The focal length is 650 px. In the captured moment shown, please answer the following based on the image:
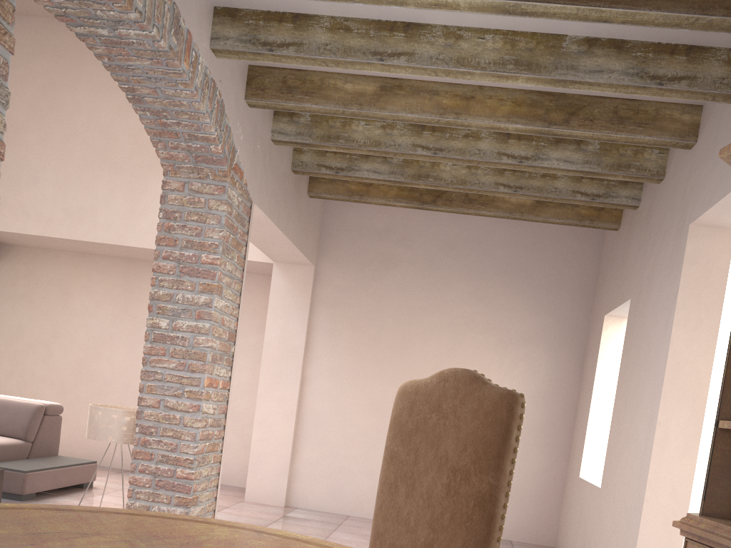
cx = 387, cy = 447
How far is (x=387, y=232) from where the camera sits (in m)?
5.90

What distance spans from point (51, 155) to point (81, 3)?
172 inches

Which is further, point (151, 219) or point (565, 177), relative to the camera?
point (151, 219)

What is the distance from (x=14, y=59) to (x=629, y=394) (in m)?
6.44

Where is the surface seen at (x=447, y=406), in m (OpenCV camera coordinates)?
(0.19, -0.12, 1.98)

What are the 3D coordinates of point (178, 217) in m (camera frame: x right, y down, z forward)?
(-1.20, -1.32, 3.71)

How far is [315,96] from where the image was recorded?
367 centimetres

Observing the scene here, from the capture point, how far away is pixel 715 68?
2950 mm

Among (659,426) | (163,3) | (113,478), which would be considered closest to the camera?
(163,3)

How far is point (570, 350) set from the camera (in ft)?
19.0

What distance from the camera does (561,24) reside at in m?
2.94

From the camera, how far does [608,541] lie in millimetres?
4108

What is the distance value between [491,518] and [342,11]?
262 cm

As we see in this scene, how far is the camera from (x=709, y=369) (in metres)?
3.44

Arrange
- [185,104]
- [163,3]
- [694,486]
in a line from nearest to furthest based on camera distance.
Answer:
[163,3] < [185,104] < [694,486]

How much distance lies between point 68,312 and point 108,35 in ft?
15.7

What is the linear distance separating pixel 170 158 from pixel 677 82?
2.62 metres

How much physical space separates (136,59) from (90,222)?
370cm

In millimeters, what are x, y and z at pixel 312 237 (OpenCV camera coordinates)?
(-658, -1837, 5670)

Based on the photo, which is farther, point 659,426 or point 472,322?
point 472,322

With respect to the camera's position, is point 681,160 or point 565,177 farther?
point 565,177

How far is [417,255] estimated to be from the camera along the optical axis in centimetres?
588

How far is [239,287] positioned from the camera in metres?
4.07
